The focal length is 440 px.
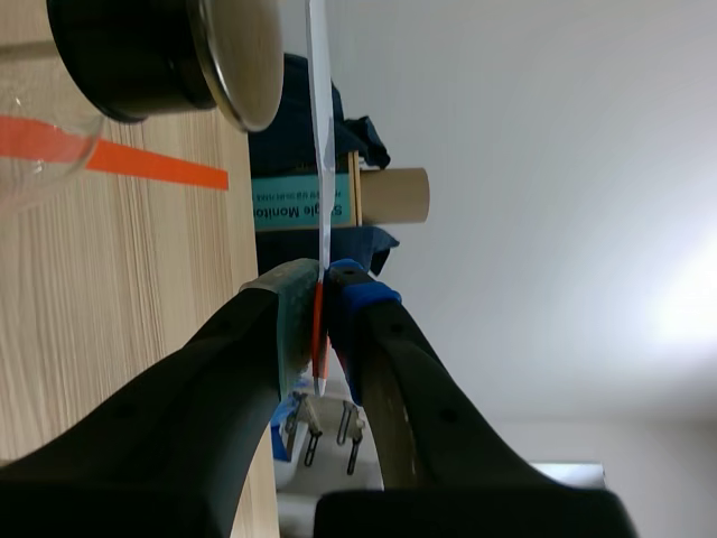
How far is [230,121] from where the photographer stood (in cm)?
10.2

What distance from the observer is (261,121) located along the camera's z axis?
0.376ft

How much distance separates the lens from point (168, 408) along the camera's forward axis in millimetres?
63

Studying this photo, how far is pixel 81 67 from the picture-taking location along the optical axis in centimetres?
9.8

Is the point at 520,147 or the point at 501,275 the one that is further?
the point at 501,275

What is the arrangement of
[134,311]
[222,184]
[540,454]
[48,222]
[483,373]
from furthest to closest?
1. [540,454]
2. [483,373]
3. [222,184]
4. [134,311]
5. [48,222]

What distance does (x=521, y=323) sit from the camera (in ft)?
5.173

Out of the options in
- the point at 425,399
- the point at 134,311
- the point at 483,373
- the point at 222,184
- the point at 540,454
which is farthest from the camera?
the point at 540,454

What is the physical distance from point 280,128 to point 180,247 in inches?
9.21

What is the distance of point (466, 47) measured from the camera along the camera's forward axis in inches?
34.92

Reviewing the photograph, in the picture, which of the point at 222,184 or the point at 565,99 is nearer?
the point at 222,184

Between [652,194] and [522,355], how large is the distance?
855 millimetres

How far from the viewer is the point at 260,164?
53.6cm

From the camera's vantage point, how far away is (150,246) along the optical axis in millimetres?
309

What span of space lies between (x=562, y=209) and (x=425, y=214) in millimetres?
720

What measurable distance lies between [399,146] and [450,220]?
0.278 meters

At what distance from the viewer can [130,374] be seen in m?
0.283

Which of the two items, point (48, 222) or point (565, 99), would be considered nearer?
point (48, 222)

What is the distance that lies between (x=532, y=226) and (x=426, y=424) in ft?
4.105

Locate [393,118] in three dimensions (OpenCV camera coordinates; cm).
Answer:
(6.5, -34.4, 101.4)

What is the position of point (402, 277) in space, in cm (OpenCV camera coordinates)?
(12.2, 3.5, 144.6)

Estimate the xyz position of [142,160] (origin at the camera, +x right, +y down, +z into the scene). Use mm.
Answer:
(-156, -74, 304)

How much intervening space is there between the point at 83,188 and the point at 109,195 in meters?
0.021
